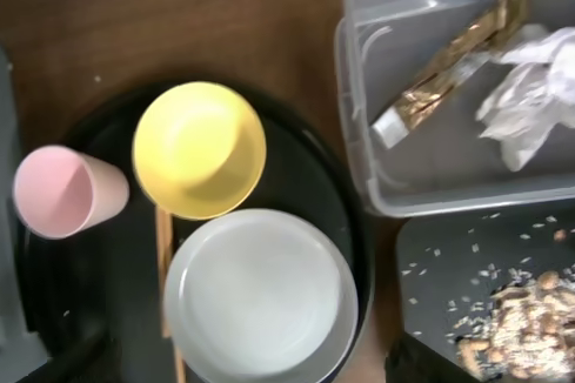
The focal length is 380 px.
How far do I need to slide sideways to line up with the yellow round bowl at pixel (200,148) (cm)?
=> left 5.1 cm
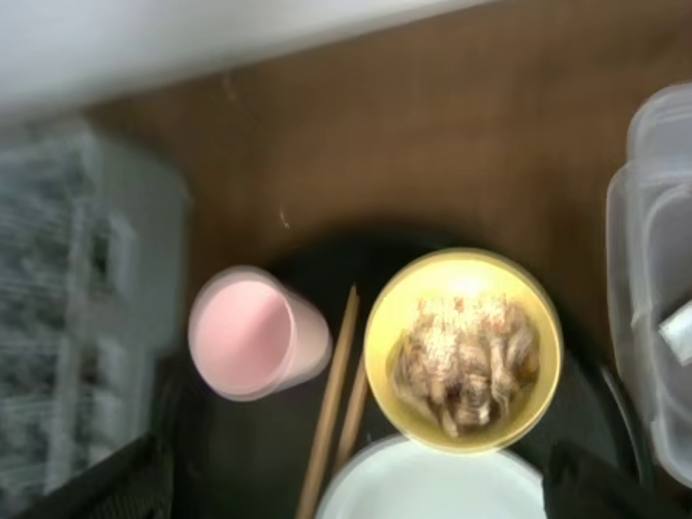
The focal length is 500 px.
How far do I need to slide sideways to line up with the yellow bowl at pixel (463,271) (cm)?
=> right 7.2 cm
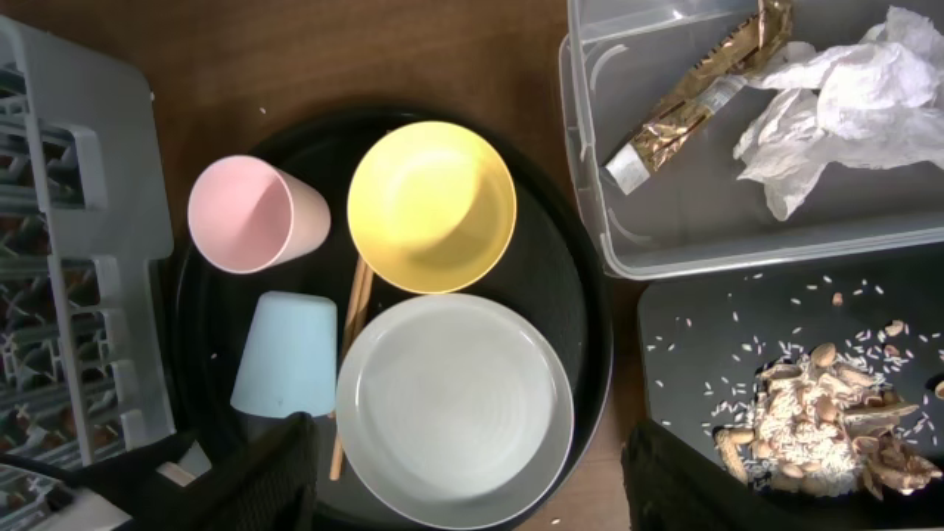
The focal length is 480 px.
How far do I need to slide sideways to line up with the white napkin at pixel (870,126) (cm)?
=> right 26.2 cm
